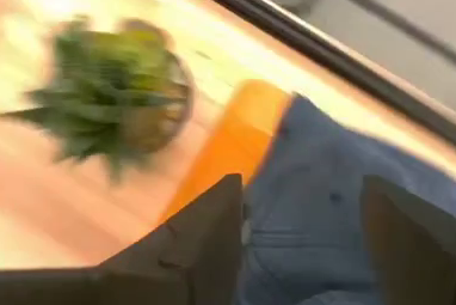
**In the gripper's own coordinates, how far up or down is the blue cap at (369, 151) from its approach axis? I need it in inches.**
The gripper should go 2.2 inches down.

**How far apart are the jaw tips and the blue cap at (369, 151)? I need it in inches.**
6.6 inches in a straight line.

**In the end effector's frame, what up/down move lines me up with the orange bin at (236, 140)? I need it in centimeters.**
Move the gripper 7.5 centimeters down.

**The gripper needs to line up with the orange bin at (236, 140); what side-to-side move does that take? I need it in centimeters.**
4.0 centimeters to the left, more or less.

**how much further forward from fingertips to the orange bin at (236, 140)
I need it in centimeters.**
About 21.4 centimeters, forward only.

